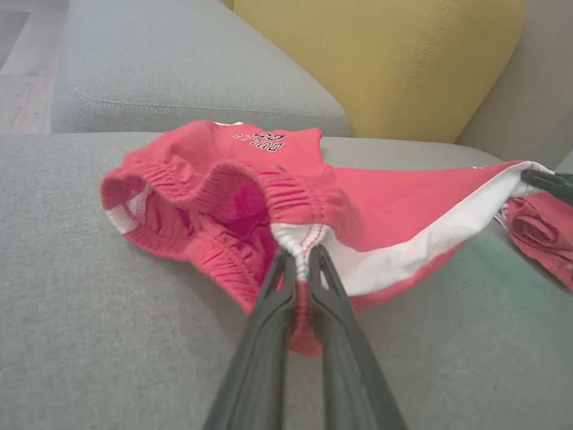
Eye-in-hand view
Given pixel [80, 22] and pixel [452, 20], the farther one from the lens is pixel [80, 22].
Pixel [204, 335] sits 6.7 inches from the camera.
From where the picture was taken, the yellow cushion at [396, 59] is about 23.8 inches away.
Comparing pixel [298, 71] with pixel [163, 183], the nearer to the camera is pixel [163, 183].
